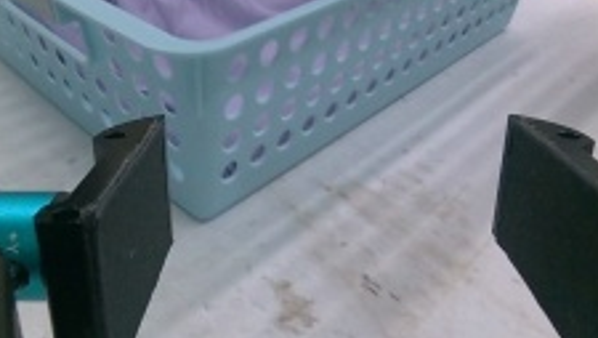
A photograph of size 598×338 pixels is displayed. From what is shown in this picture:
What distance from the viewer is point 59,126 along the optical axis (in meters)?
0.267

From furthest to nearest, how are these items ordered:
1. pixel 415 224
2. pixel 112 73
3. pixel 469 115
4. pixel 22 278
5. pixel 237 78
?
1. pixel 469 115
2. pixel 415 224
3. pixel 112 73
4. pixel 237 78
5. pixel 22 278

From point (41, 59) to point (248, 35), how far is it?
12.5cm

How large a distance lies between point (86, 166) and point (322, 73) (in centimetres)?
10.9

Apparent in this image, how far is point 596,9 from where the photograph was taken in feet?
1.413

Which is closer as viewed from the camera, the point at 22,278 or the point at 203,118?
the point at 22,278

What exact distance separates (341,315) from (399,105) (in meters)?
0.140

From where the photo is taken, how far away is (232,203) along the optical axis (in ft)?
0.772

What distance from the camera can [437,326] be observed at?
204mm

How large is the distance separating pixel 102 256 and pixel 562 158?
68mm

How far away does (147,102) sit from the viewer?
0.204 meters

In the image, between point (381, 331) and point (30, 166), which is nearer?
point (381, 331)

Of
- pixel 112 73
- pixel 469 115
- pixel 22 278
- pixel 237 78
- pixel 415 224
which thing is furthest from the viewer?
pixel 469 115

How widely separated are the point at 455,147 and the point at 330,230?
88mm

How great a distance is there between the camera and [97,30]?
19.8 centimetres

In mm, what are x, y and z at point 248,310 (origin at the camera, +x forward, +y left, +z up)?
(201, 18, -49)

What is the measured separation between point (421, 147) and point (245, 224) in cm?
10.0

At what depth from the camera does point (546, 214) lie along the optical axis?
0.303 ft

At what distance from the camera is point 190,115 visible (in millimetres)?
191

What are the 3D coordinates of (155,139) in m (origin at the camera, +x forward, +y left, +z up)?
(0.097, 0.024, 0.005)

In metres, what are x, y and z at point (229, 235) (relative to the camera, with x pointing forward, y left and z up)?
(0.226, 0.027, -0.026)

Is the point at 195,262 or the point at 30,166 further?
the point at 30,166

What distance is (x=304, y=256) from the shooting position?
222 mm
